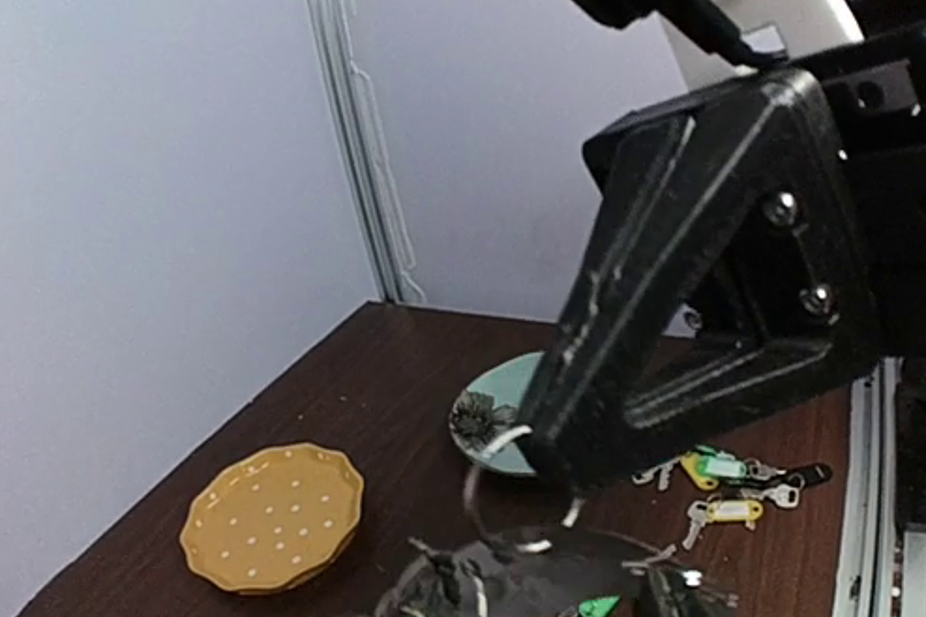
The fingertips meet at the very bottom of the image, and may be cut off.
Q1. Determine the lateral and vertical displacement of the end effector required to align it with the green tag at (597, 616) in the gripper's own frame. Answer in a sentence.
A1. The alignment correction needed for the green tag at (597, 616) in the end effector's frame is 3.6cm right and 32.8cm down.

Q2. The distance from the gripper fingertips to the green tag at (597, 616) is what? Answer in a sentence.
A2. The Euclidean distance from the gripper fingertips to the green tag at (597, 616) is 39.6cm.

